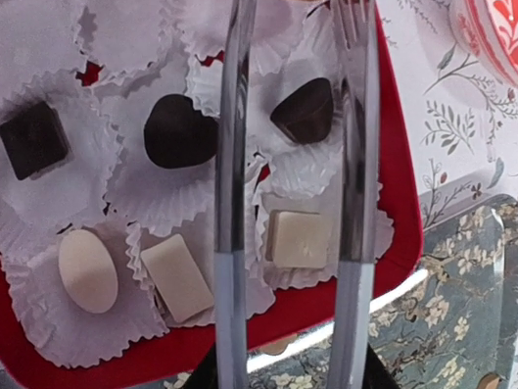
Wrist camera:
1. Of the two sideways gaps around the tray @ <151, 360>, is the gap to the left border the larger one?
No.
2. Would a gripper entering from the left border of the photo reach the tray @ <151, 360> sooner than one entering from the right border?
Yes.
